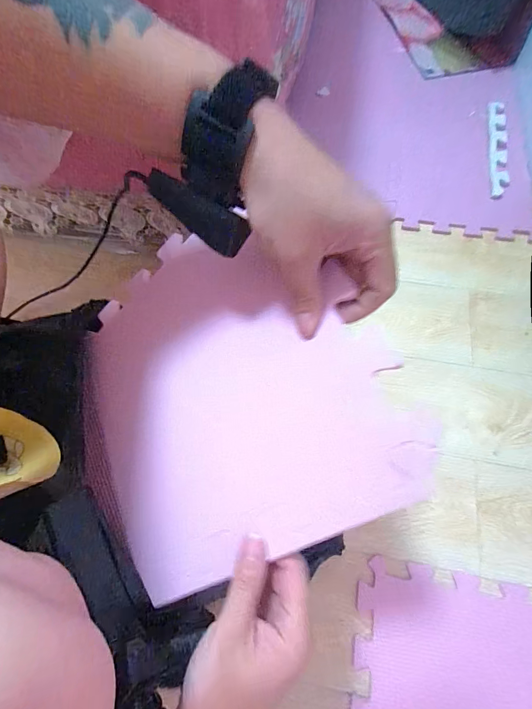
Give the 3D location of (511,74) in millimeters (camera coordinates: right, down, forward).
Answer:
(554, -632, 791)

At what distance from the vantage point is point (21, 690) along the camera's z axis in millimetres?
124

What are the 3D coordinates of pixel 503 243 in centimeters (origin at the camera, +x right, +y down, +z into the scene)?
(44.6, -21.0, 65.8)

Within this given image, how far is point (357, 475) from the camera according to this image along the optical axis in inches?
19.75

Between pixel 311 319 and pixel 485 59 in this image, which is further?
pixel 485 59

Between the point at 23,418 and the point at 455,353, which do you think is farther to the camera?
the point at 455,353

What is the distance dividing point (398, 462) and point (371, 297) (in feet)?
1.174

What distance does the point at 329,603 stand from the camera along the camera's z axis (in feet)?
1.471

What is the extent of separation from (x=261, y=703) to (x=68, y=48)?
382 mm

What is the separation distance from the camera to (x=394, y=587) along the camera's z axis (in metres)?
0.450

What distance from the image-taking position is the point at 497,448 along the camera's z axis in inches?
20.36

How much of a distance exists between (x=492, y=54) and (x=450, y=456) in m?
0.971

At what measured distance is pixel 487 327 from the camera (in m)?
0.595

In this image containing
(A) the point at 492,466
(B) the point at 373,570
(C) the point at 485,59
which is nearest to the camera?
(B) the point at 373,570

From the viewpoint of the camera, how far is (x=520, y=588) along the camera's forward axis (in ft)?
1.461

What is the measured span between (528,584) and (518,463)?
5.93 inches

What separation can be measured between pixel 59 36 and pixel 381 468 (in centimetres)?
53.3

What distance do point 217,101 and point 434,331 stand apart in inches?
20.49

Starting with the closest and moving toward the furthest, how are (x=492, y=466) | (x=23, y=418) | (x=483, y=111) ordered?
(x=23, y=418) < (x=492, y=466) < (x=483, y=111)

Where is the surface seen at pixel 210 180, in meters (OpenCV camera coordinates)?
(-0.034, -0.106, 0.213)

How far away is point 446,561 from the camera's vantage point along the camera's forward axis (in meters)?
0.460

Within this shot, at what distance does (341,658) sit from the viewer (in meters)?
0.423

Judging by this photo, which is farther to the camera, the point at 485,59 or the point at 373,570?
the point at 485,59
